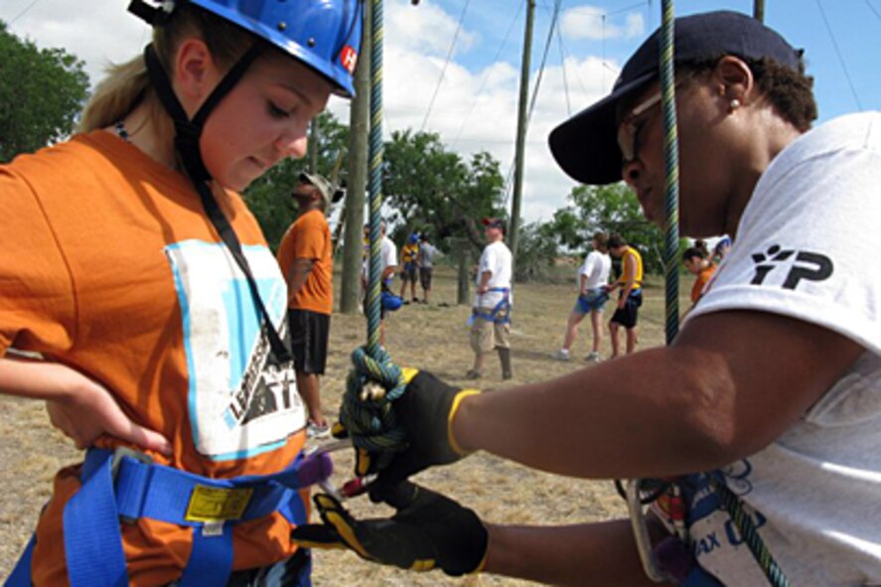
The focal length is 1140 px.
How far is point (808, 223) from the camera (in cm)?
96.2
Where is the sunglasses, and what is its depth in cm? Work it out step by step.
Position in the image: (638, 123)
Opposite edges: (621, 154), (686, 75)
Span in the image = sqrt((686 - 621)^2 + (154 - 75)^2) = 102 px
Physical span: about 11.3 cm
Distance = focal length * physical span / span in the image = 1140 * 11.3 / 102 = 126.3 cm
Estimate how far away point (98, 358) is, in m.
1.166
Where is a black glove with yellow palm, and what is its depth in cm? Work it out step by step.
Position in the image: (404, 531)
Opposite edges: (297, 527), (488, 539)
Span in the image = sqrt((488 - 297)^2 + (539 - 527)^2) = 191 px
Physical span: about 21.4 cm
Distance = focal length * physical span / span in the image = 1140 * 21.4 / 191 = 127.7 cm
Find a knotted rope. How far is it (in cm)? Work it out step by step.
Position in the image: (373, 402)
Opposite edges: (364, 347), (376, 452)
Span in the image = sqrt((376 - 364)^2 + (452 - 347)^2) = 106 px
Physical span: about 10.3 cm
Distance = focal length * physical span / span in the image = 1140 * 10.3 / 106 = 110.8 cm
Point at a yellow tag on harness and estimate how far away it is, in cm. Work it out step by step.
Position in the image: (217, 504)
Opposite edges: (187, 508), (250, 498)
Span in the image = sqrt((250 - 187)^2 + (508 - 498)^2) = 64 px
Physical span: about 6.9 cm
Distance = focal length * physical span / span in the image = 1140 * 6.9 / 64 = 122.9 cm
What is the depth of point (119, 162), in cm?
122.4
